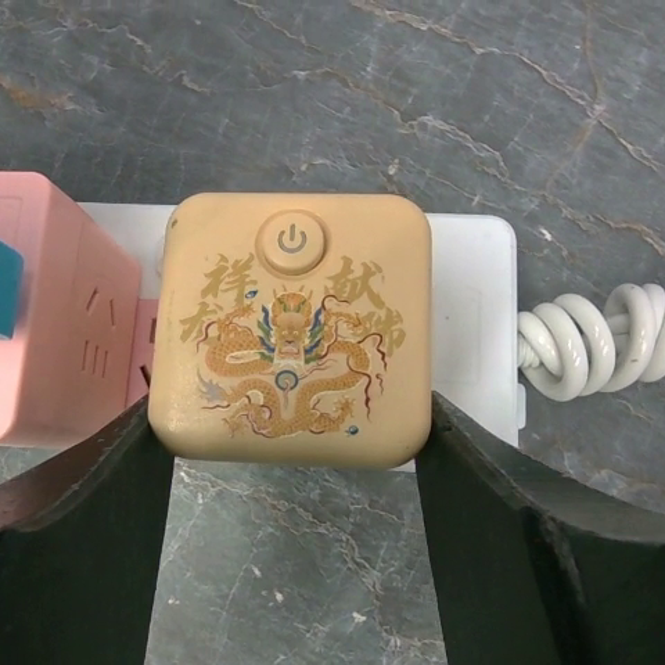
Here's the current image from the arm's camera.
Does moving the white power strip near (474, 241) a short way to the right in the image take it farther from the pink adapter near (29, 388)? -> yes
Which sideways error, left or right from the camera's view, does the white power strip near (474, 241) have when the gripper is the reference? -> right
